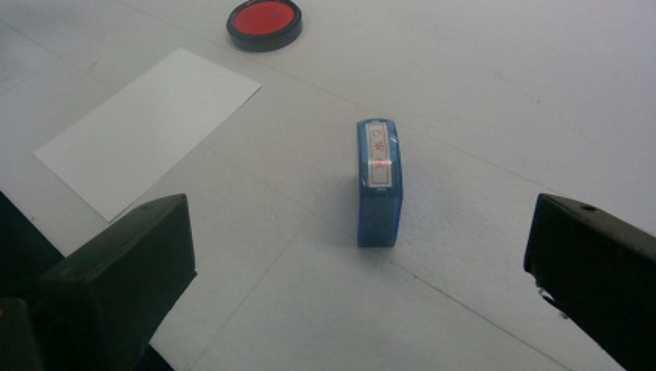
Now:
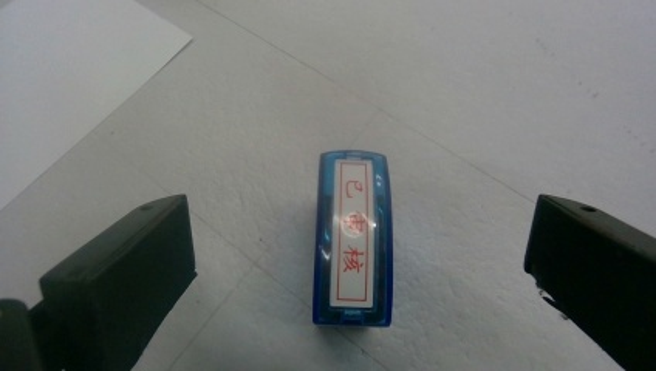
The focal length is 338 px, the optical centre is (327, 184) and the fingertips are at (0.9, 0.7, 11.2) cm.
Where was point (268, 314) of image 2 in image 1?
[325, 243]
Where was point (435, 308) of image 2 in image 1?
[438, 234]
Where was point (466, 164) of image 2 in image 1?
[451, 147]
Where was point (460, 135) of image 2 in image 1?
[446, 131]
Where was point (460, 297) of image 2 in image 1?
[454, 226]
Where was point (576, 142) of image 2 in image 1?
[528, 131]
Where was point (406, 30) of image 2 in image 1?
[404, 71]
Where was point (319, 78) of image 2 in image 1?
[347, 103]
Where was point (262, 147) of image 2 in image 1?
[313, 146]
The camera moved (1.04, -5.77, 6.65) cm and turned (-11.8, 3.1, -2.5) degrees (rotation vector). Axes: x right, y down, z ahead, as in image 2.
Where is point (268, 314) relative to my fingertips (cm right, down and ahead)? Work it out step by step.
Match in image 1: (325, 243)
Lens distortion: small
Without the rotation = (325, 243) rotated by (11.8, -3.1, 2.5) degrees = (306, 172)
Disparity in y = 172 - 314 = -142 px
Pixels from centre = 172 - 184 = -12 px
Depth = (focal length * move down - pixels from centre * move ahead) / disparity = (338 * (-5.77) - (-12) * 6.65) / (-142) = (-1950.26 - (-79.8)) / (-142) = -1870.46 / (-142) = 13.2 cm
Right of the camera = (x - centre x) * depth / focal length = (268 - 327) * 13.2 / 338 = -2.3 cm
Down from the camera = (y - centre y) * depth / focal length = (314 - 184) * 13.2 / 338 = 5.1 cm
From the fingertips = (right, down, depth) - fingertips = (-2.3, 5.1, 13.2) - (0.9, 0.7, 11.2) = (-3.2, 4.4, 2.0) cm
Would the fingertips close on that exact spot? no
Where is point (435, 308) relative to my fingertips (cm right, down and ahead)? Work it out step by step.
Match in image 1: (438, 234)
Lens distortion: small
Without the rotation = (438, 234) rotated by (11.8, -3.1, 2.5) degrees = (416, 168)
Disparity in y = 168 - 308 = -140 px
Pixels from centre = 168 - 184 = -16 px
Depth = (focal length * move down - pixels from centre * move ahead) / disparity = (338 * (-5.77) - (-16) * 6.65) / (-140) = (-1950.26 - (-106.4)) / (-140) = -1843.86 / (-140) = 13.2 cm
Right of the camera = (x - centre x) * depth / focal length = (435 - 327) * 13.2 / 338 = 4.2 cm
Down from the camera = (y - centre y) * depth / focal length = (308 - 184) * 13.2 / 338 = 4.8 cm
From the fingertips = (right, down, depth) - fingertips = (4.2, 4.8, 13.2) - (0.9, 0.7, 11.2) = (3.3, 4.1, 2.0) cm
Would the fingertips close on that exact spot? no
